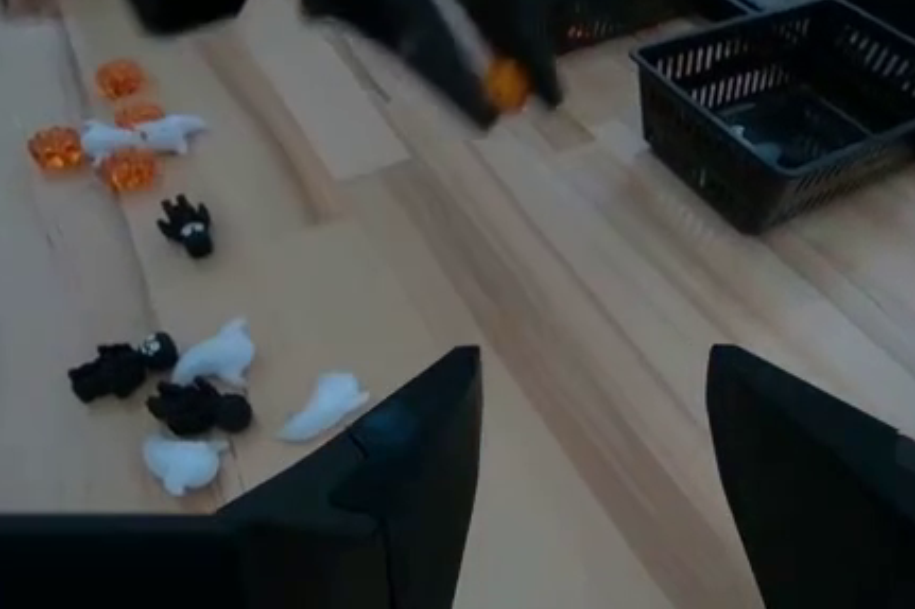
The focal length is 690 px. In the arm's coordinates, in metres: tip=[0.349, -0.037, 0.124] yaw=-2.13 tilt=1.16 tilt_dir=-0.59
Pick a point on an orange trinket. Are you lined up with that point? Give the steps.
Orange trinket: pixel (506, 81)
Where the gripper would land if lowered vertically: below the picture
Offset right in the picture ≈ -0.016 m
Offset up in the picture ≈ 0.153 m
Picture right, in the arm's axes = (cos(yaw), sin(yaw)) = (cos(-2.13), sin(-2.13)) = (-0.531, -0.848)
Picture up, in the arm's axes = (-sin(yaw), cos(yaw)) = (0.848, -0.531)
Move = offset right * picture right + offset up * picture up = -0.016 * (-0.531, -0.848) + 0.153 * (0.848, -0.531) = (0.138, -0.068) m
Goal = tip + move = (0.349, -0.037) + (0.138, -0.068) = (0.487, -0.105) m
Length of the move = sqrt(0.138^2 + (-0.068)^2) = 0.154 m
Lined up (within 0.02 m)? 0.154 >= 0.02, so no
